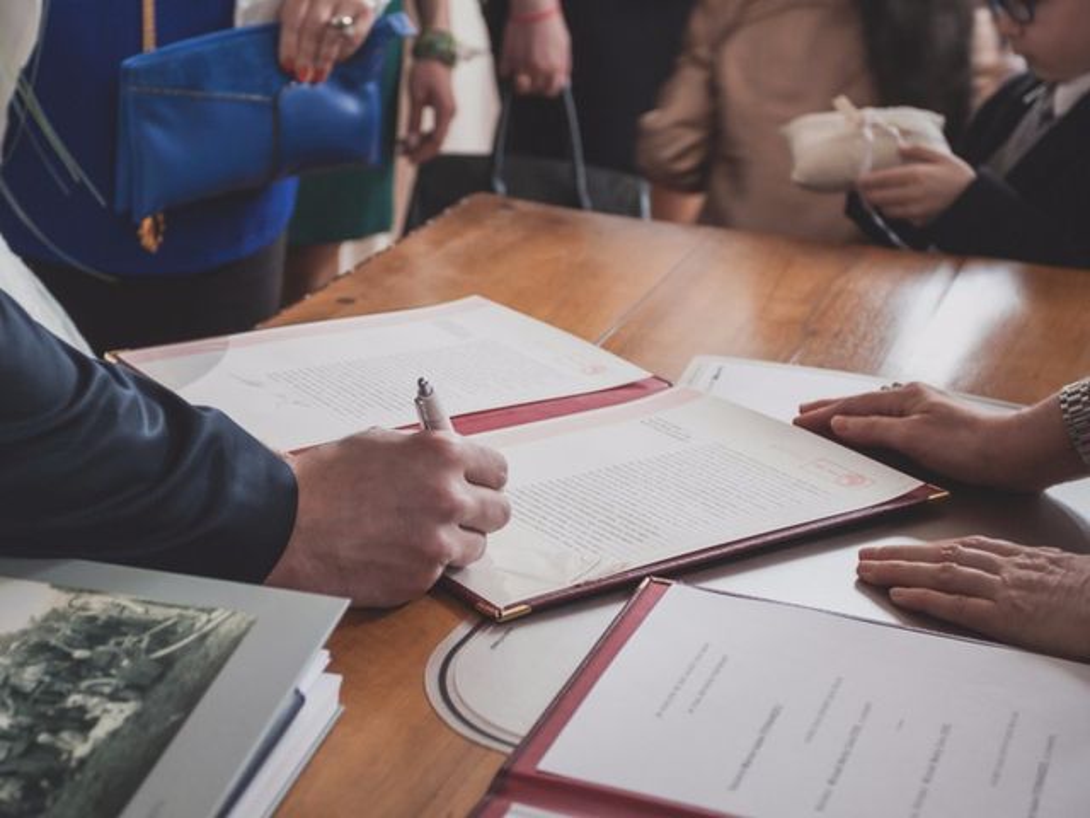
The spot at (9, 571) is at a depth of 3.3 ft.
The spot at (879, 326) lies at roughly 4.9 ft from the camera.
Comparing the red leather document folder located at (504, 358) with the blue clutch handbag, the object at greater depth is the blue clutch handbag.
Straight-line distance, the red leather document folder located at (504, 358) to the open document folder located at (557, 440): 0.5 ft.
